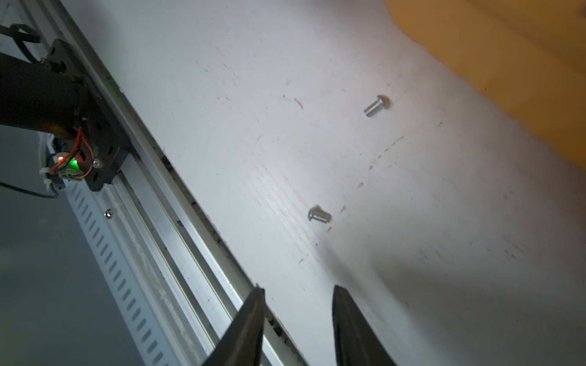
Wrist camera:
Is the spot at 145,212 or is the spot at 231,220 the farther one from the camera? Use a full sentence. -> As for the spot at 145,212 and the spot at 231,220, the farther away is the spot at 145,212.
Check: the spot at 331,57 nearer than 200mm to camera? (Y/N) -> Y
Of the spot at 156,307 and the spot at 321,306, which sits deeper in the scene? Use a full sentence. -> Comparing the spot at 156,307 with the spot at 321,306, the object at greater depth is the spot at 156,307.
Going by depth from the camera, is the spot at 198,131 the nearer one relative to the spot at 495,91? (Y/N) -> N
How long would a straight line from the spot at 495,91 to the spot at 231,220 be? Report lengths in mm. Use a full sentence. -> Between the spot at 495,91 and the spot at 231,220, the distance is 183mm.
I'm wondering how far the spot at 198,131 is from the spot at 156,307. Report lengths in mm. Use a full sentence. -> The spot at 156,307 and the spot at 198,131 are 159mm apart.
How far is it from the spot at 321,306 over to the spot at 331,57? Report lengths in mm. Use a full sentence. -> The Euclidean distance from the spot at 321,306 to the spot at 331,57 measures 160mm.
